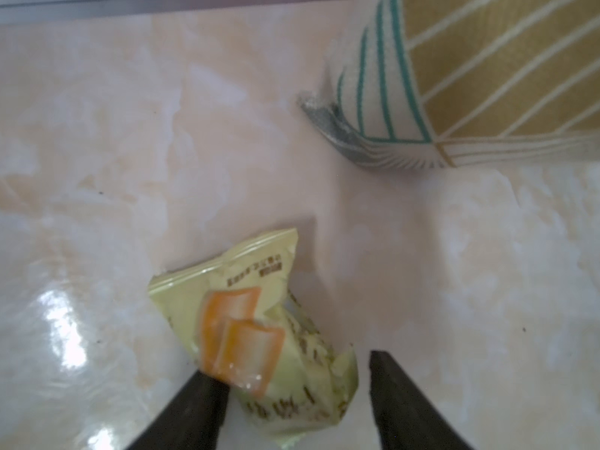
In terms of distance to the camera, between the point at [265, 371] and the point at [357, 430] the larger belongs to the point at [357, 430].
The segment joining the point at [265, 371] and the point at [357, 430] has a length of 2.8 inches.
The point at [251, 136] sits 4.3 inches from the camera.
